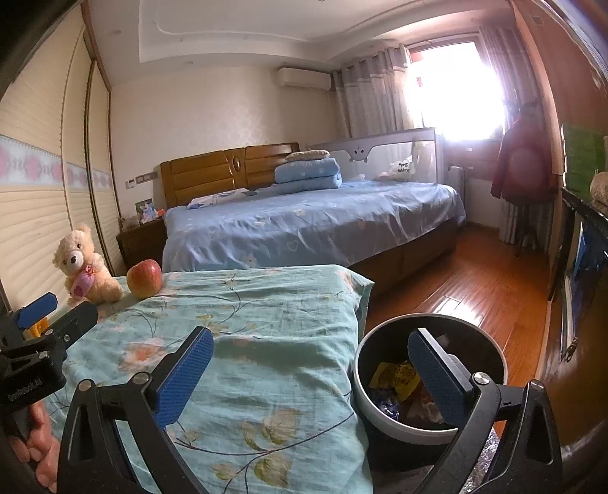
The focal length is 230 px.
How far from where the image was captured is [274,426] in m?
0.158

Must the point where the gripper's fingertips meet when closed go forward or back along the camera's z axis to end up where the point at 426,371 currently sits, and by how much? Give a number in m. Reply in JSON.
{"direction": "back", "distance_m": 0.045}

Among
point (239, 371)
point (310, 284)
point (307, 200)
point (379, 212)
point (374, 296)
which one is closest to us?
point (239, 371)

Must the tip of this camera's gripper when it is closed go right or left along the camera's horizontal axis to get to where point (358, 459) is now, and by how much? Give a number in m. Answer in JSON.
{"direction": "right", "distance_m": 0.039}

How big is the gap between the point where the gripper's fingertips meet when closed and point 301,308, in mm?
195

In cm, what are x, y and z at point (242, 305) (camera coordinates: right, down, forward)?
(-10.4, 6.7, 35.0)

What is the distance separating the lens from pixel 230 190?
88.63 inches

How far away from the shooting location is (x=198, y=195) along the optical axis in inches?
81.68

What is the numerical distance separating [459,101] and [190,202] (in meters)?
2.804

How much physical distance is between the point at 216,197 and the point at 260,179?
2.013 ft

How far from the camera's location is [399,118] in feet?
6.702

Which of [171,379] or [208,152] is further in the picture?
[208,152]

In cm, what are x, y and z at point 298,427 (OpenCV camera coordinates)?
(-0.8, 13.3, 15.5)

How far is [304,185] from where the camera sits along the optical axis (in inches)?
65.54

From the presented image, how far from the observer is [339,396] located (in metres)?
0.181

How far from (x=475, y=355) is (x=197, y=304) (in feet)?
1.436

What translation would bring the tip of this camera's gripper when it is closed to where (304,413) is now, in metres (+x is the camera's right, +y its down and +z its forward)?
(-0.005, 0.090, 0.038)

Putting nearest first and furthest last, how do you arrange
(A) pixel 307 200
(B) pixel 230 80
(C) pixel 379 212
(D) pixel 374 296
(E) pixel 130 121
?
(C) pixel 379 212
(D) pixel 374 296
(A) pixel 307 200
(E) pixel 130 121
(B) pixel 230 80

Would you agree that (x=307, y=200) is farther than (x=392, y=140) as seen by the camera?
No

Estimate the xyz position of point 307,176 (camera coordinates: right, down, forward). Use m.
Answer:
(-0.014, -0.622, 1.639)

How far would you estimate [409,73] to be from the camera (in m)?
1.719

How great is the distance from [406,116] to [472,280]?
1836mm

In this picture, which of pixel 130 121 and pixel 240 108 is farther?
pixel 240 108

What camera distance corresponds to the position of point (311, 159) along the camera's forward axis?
1.649 m

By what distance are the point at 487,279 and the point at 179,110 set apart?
3014 mm

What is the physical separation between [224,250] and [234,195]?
1588mm

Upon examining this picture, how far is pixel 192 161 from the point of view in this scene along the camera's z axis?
6.532 feet
